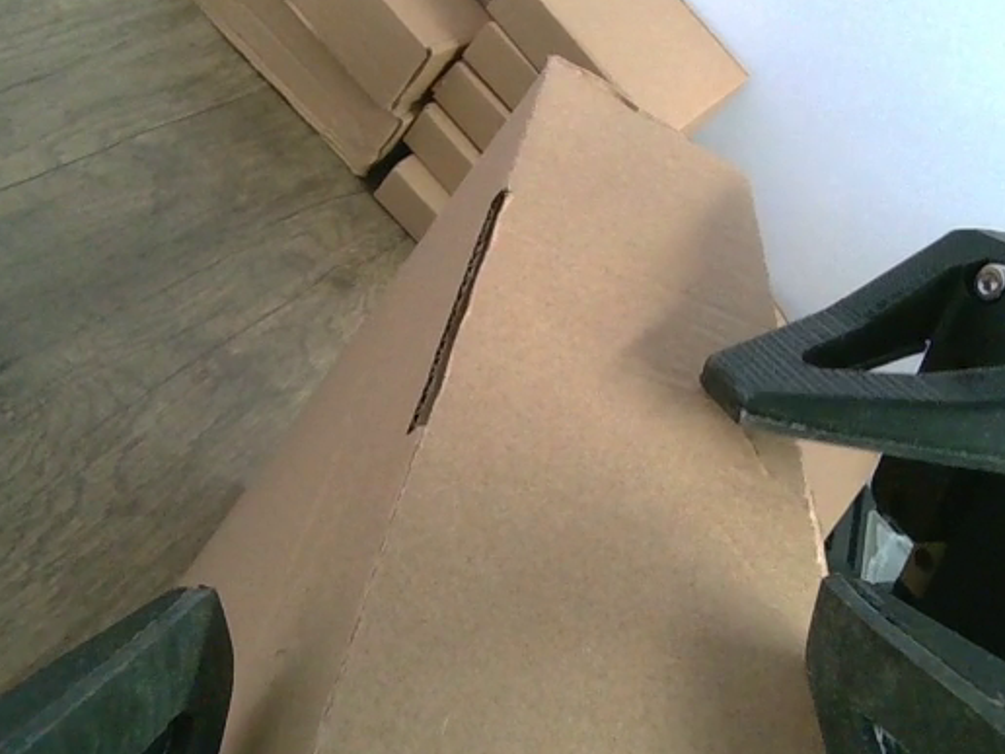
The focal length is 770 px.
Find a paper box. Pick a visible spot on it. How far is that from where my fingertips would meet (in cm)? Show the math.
Where the fingertips would meet: at (519, 629), depth ≈ 9.5 cm
Paper box: at (435, 139), depth ≈ 49.7 cm
Forward = object depth - fingertip depth = 49.7 - 9.5 = 40.2 cm
Right of the fingertips ≈ -5.2 cm
Down from the fingertips ≈ -17.3 cm
Total distance = √(forward² + right² + down²) = √(40.2² + (-5.2)² + (-17.3)²) = 44.1 cm
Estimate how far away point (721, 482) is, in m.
0.118
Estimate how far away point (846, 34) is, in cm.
55.9
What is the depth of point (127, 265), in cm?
38.1
